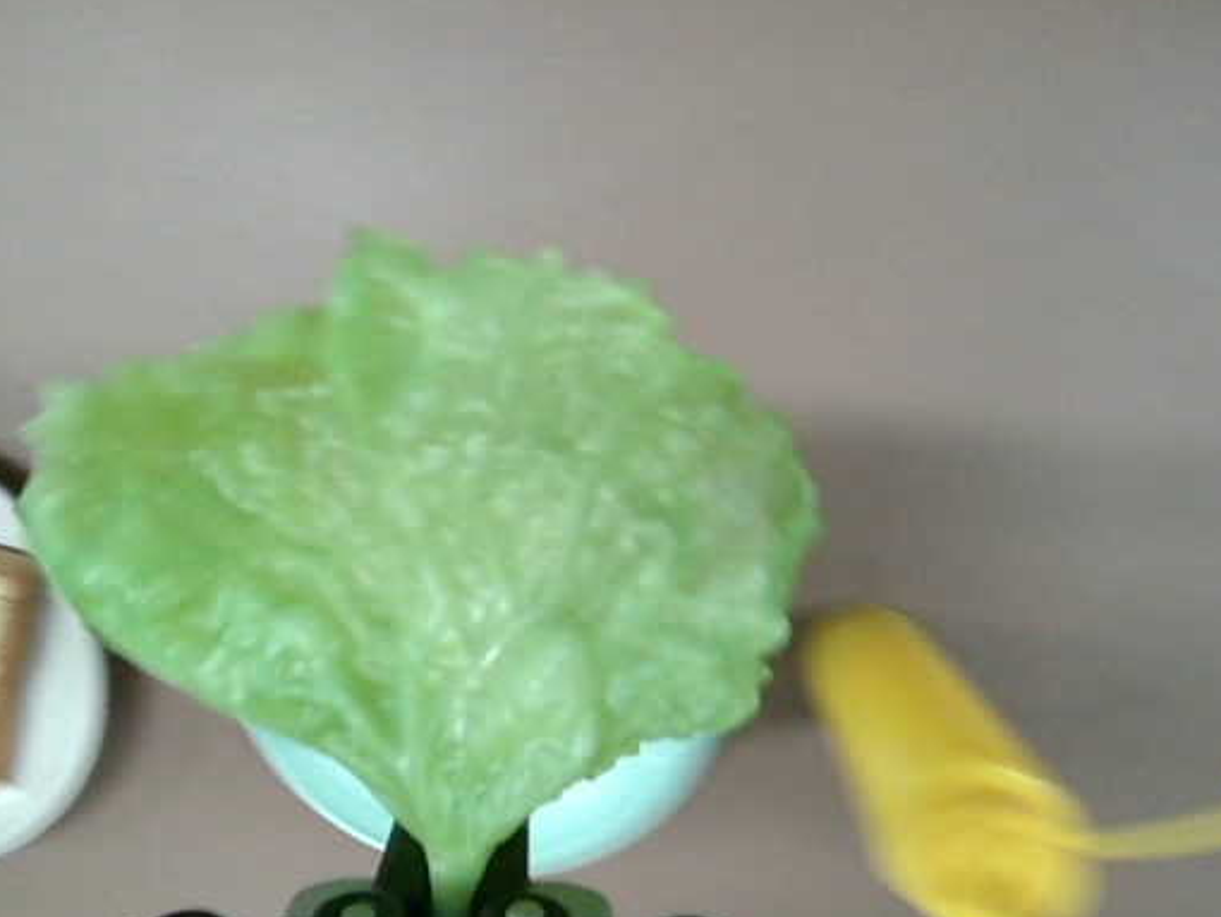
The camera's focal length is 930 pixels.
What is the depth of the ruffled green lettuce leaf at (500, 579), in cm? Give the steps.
True size ≈ 9.0 cm
Edge pixels: (228, 337), (679, 738)
Size in the image = √((679 - 228)² + (738 - 337)²) = 603 px
Distance = focal length · true size / size in the image = 930 · 9.0 / 603 = 13.9 cm
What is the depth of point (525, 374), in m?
0.138
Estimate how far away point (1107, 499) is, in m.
0.350
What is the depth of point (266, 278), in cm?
36.7
